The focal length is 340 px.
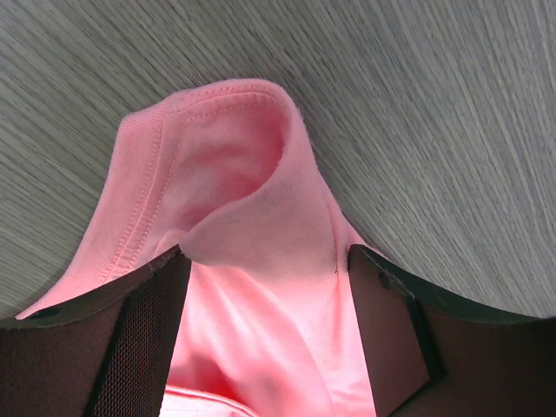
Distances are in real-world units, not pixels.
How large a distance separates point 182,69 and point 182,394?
0.533ft

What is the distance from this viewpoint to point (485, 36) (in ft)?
0.448

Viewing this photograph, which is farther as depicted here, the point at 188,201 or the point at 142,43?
the point at 188,201

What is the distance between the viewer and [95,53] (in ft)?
0.363

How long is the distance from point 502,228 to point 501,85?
8.3 cm

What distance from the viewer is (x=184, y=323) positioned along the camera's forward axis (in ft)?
0.558

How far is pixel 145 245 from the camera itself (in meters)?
0.147

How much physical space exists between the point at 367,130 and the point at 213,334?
125mm

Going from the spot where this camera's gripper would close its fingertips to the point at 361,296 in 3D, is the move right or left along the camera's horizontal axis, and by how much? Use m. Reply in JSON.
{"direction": "right", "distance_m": 0.034}

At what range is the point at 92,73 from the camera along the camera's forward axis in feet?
0.371

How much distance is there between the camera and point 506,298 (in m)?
0.226

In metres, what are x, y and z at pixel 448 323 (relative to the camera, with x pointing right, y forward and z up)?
(0.033, 0.066, -0.022)

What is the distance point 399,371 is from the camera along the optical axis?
0.091 m

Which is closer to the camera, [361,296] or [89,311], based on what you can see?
[89,311]

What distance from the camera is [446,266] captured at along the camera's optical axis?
19.7cm

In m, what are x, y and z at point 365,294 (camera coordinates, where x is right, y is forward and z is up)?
(0.031, 0.121, -0.030)

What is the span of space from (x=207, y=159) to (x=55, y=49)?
60 mm

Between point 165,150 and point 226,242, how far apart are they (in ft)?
0.144

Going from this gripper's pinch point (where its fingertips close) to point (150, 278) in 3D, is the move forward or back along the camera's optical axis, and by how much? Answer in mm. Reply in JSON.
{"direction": "back", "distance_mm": 47}

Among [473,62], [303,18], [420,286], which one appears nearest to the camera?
[420,286]

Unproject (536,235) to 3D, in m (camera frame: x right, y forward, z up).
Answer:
(0.155, 0.202, -0.015)

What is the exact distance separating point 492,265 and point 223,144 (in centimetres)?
17.9

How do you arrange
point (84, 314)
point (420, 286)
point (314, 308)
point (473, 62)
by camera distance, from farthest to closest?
1. point (314, 308)
2. point (473, 62)
3. point (420, 286)
4. point (84, 314)

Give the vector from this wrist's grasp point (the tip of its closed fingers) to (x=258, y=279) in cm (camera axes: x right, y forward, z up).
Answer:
(-0.6, 0.6, -1.3)

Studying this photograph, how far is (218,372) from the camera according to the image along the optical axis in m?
0.188

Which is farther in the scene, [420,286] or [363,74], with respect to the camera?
[363,74]

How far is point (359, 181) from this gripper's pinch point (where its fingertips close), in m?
0.052
